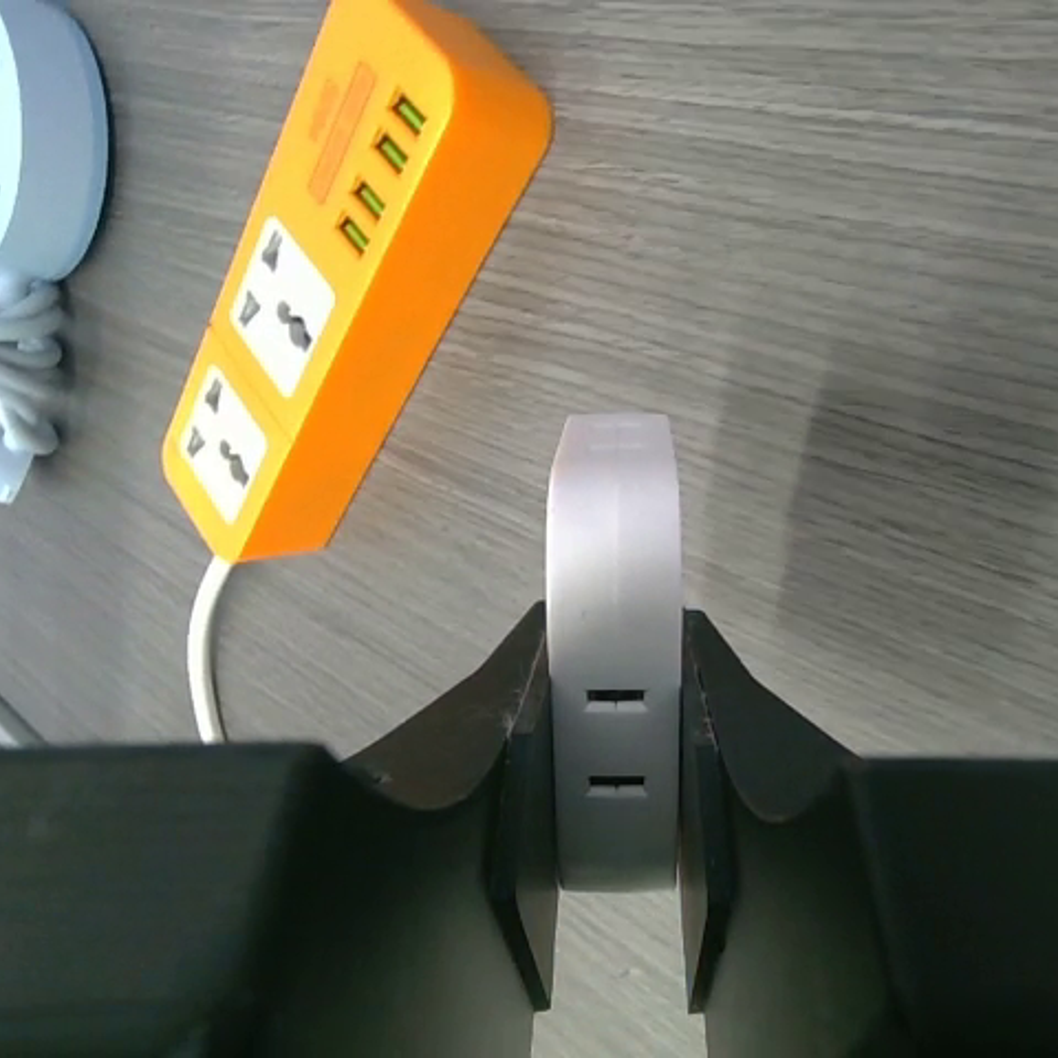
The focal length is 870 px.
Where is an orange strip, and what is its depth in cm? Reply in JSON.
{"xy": [362, 82], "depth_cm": 19.0}
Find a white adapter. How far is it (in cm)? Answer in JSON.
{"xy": [20, 131], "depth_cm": 28.7}
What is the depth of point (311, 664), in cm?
29.0
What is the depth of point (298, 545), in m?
0.26
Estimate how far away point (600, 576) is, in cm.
10.5
